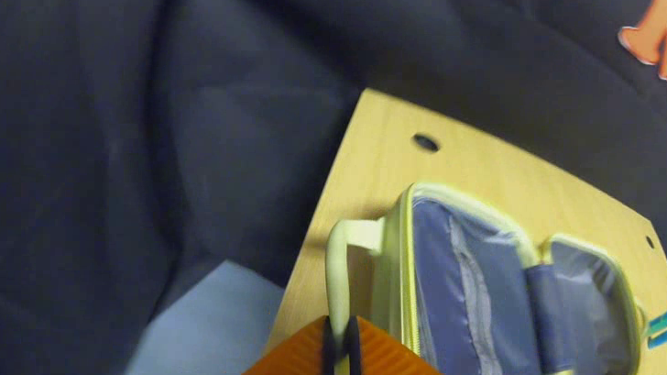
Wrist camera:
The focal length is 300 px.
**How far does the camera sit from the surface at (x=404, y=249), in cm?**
21.1 cm

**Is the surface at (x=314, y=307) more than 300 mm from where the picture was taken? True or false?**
False

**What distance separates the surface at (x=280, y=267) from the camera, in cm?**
95.0 cm

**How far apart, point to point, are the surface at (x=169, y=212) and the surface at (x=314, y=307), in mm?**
534 mm

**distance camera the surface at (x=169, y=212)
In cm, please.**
62.7 cm

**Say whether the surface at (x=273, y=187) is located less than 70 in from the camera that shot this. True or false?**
True

